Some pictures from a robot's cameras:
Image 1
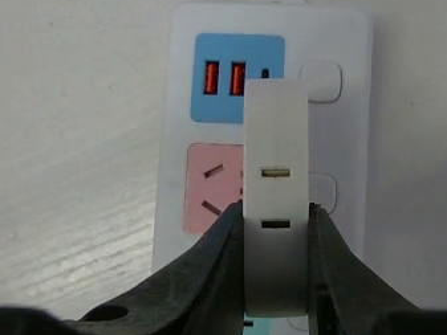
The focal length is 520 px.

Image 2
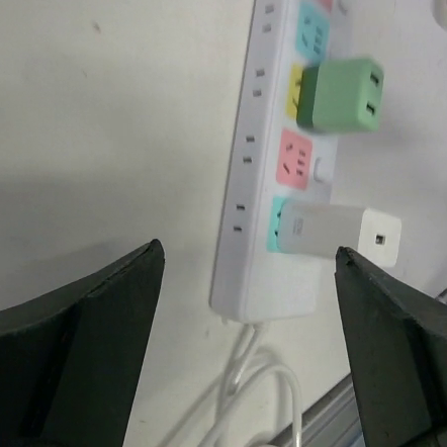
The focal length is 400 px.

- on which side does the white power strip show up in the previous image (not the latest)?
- right
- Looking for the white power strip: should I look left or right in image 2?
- right
